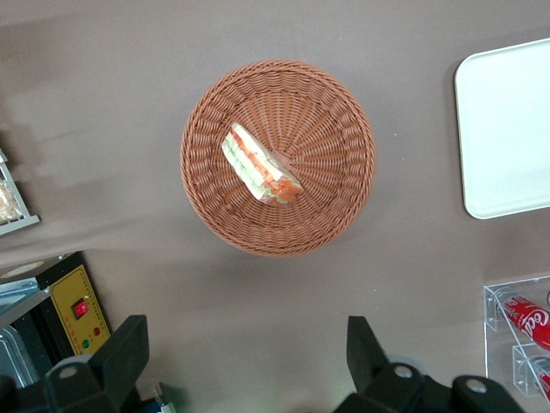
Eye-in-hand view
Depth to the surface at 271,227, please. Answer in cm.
Roughly 57.2 centimeters
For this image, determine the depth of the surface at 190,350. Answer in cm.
Roughly 64.3 centimeters
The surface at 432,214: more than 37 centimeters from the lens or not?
Yes
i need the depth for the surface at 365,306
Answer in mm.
Roughly 620 millimeters
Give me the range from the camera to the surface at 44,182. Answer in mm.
Roughly 579 millimeters
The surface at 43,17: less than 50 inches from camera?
Yes
